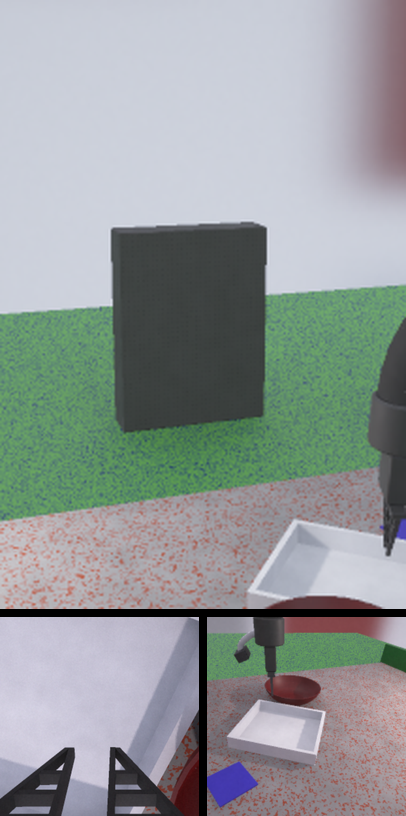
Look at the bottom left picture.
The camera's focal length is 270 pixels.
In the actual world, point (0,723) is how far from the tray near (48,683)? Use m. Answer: They're about 0.051 meters apart.
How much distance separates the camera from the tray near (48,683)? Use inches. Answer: 7.4 inches.
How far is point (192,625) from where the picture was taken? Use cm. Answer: That's 16.1 centimeters.
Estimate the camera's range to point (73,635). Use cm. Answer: Point (73,635) sits about 17.0 centimeters away.
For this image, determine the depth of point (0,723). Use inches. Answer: Roughly 8.1 inches from the viewpoint.
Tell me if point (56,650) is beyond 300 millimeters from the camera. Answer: Nope
